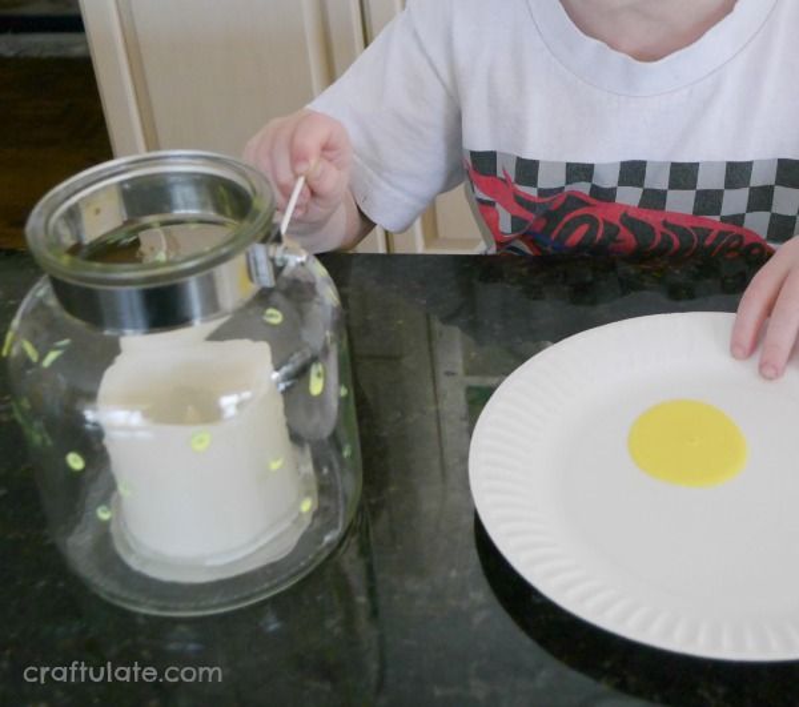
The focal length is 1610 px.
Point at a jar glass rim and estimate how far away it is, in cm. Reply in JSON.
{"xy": [129, 175], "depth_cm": 75.2}
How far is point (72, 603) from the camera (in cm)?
75.2
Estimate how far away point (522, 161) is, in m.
1.119
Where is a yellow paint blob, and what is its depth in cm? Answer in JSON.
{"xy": [687, 444], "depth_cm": 79.6}
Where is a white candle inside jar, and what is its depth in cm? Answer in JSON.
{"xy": [197, 449], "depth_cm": 72.1}
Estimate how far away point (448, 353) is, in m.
0.895
